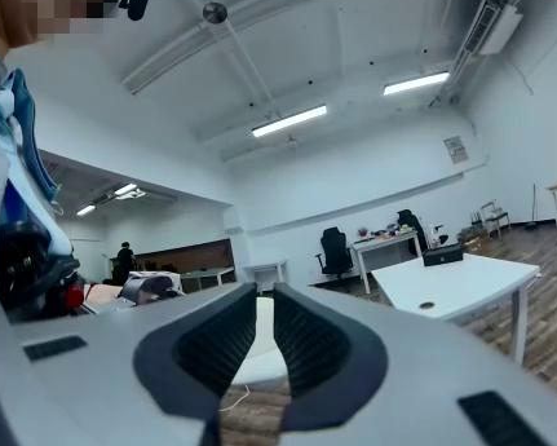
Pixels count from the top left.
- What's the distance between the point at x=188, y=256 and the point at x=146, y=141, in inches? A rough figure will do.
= 125
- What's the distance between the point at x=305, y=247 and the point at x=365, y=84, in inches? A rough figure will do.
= 121
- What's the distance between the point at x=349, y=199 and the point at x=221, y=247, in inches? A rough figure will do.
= 113
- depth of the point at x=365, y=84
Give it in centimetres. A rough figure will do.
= 250
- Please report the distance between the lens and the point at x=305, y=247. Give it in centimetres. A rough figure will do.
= 389
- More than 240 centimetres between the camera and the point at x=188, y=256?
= yes
